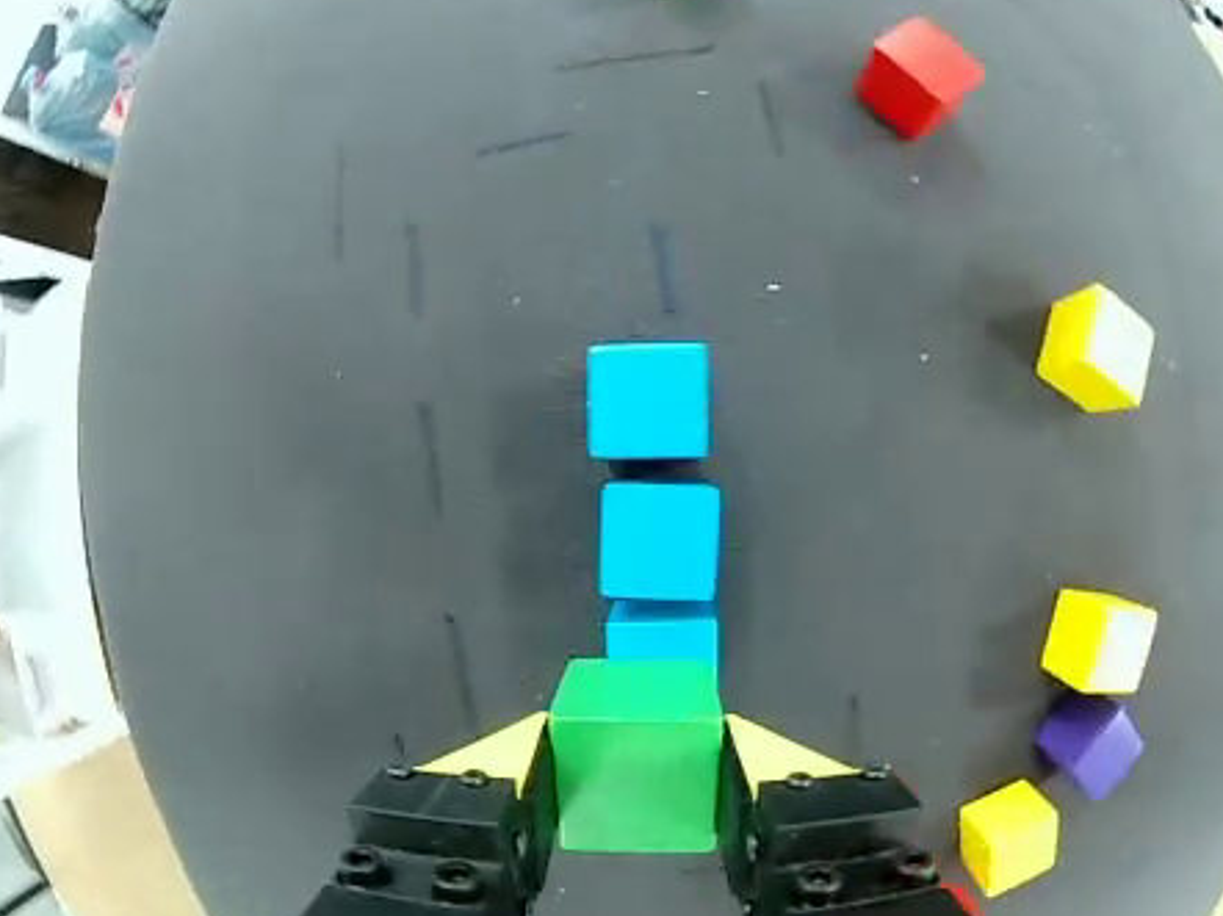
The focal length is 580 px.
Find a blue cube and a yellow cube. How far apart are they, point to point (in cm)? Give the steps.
Blue cube: at (643, 386), depth ≈ 14.9 cm
Yellow cube: at (1011, 823), depth ≈ 15.5 cm
Offset in the image plane ≈ 19.8 cm
Depth offset = 15.5 - 14.9 = 0.6 cm
Total distance = √(offset in the image plane² + depth offset²) = √(19.8² + 0.6²) = 19.8 cm
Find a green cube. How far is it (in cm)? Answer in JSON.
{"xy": [637, 726], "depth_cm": 9.4}
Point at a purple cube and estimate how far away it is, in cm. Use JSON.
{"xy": [1091, 737], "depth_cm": 14.7}
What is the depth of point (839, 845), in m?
0.066
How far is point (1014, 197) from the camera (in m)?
0.163
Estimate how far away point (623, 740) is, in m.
0.094
